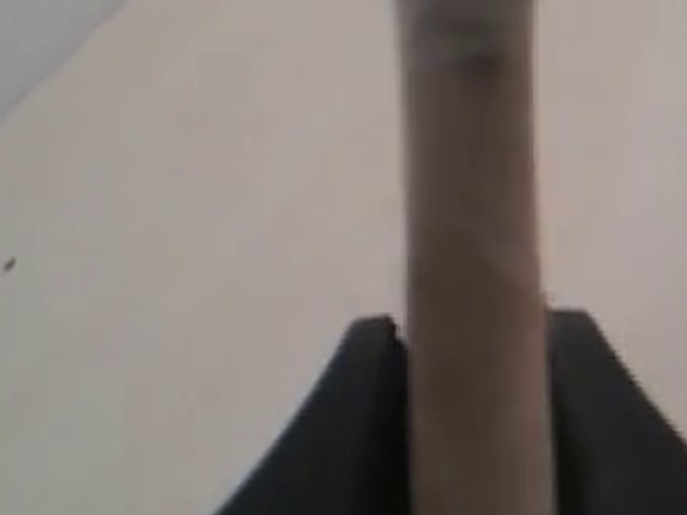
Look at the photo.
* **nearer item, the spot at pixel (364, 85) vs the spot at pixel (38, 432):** the spot at pixel (38, 432)
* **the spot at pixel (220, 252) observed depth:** 9.6 inches
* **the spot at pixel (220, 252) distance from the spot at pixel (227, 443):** 2.0 inches
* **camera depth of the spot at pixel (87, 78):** 13.0 inches
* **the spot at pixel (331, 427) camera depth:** 3.8 inches
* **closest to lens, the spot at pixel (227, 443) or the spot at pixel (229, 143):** the spot at pixel (227, 443)
